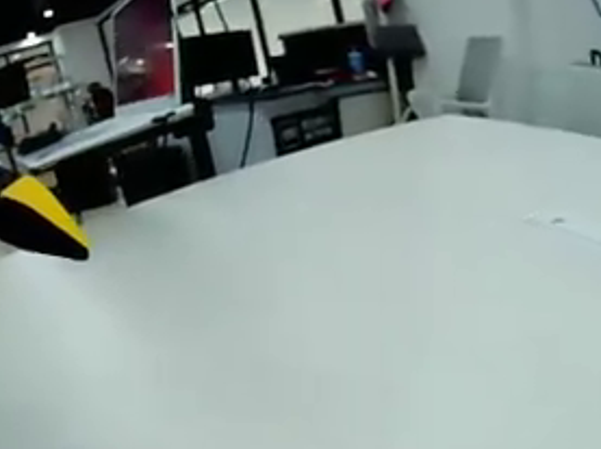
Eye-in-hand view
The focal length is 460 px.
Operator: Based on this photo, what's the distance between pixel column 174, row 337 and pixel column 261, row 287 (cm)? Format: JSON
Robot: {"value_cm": 8.4}
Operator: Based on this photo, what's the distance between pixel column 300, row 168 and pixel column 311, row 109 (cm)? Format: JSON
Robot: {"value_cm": 159.4}
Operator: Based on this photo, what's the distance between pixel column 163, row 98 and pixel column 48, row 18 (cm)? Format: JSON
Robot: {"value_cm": 479.7}
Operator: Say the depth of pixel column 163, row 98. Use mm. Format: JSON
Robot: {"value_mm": 692}
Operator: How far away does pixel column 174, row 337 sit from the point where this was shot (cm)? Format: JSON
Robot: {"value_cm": 29.5}
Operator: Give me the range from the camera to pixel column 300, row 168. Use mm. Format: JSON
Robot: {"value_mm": 714}
